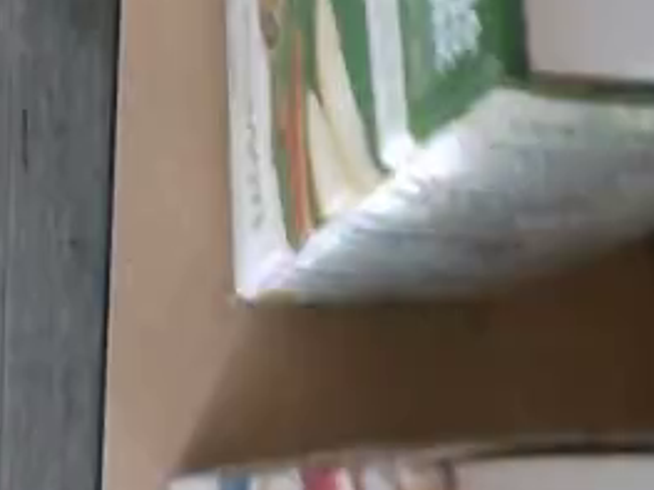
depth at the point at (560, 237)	25.8 centimetres
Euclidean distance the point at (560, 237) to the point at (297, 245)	5.1 centimetres
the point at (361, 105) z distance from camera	22.0 centimetres
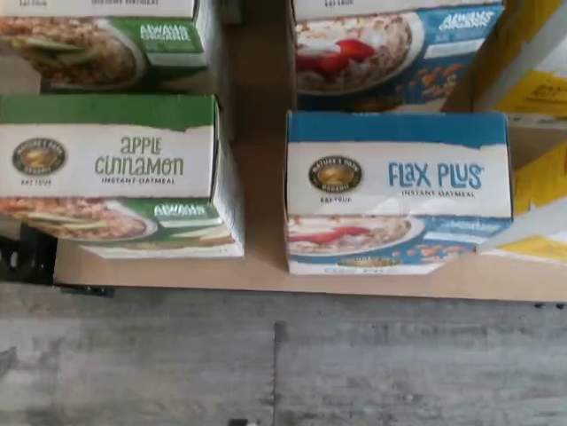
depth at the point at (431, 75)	39.1 centimetres
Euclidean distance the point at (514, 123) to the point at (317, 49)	24.6 centimetres
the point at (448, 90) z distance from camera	42.0 centimetres
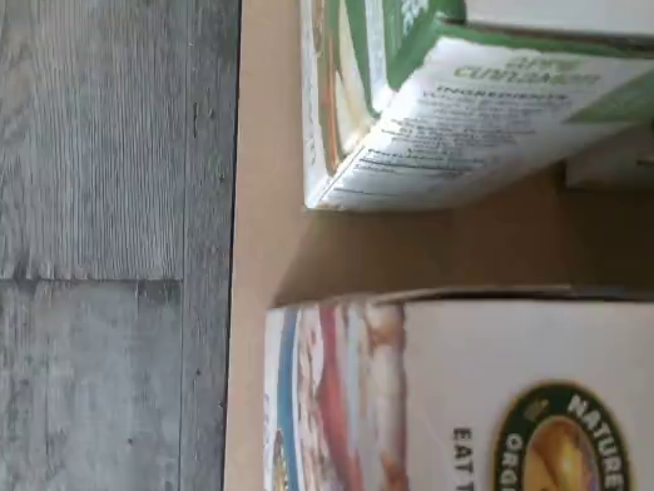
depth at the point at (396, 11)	13.8 centimetres
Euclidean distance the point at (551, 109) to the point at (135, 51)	29.2 centimetres
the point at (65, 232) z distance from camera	38.3 centimetres
